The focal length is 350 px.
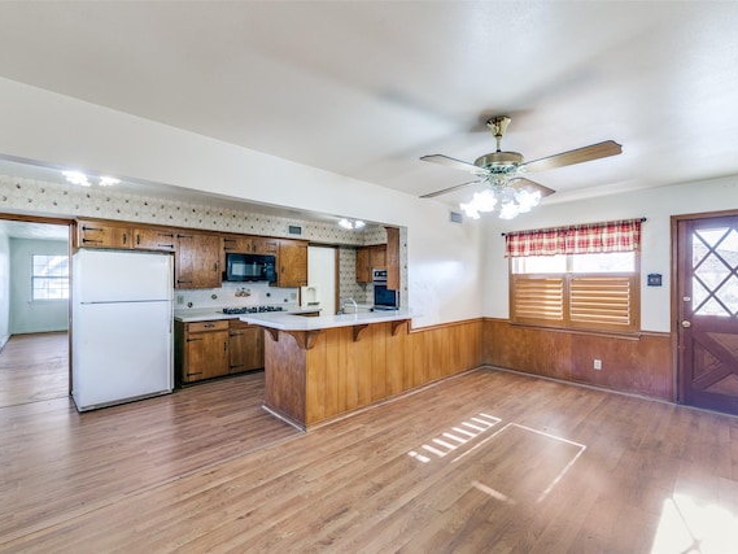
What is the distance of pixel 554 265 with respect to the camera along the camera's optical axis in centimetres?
492

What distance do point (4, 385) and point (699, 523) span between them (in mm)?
7171

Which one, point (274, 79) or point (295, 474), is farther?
point (295, 474)

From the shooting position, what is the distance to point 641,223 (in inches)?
167

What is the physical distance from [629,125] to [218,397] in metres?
4.81

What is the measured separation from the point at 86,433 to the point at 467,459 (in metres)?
3.43

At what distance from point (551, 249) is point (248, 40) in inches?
180

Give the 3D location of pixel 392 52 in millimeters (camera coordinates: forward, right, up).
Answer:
(1714, 116, 1113)

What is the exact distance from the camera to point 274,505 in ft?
7.27

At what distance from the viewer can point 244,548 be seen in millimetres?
1864

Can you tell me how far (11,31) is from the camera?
1583 millimetres

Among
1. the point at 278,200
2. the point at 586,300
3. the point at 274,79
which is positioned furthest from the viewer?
the point at 586,300

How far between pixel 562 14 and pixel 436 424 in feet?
10.6

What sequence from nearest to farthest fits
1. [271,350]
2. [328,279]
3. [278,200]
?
1. [278,200]
2. [271,350]
3. [328,279]

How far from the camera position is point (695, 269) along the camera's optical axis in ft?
13.0

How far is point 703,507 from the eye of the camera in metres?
2.19

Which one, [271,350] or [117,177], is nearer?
[117,177]

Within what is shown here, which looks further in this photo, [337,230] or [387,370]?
[337,230]

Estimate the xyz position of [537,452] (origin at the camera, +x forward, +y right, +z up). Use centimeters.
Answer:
(289, 141, -146)

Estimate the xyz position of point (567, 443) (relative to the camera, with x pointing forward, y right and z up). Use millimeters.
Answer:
(3051, 1749, -1462)

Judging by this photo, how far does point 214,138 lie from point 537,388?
4.66 m

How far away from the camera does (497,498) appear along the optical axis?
2285mm

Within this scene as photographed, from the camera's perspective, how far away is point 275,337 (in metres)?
3.70
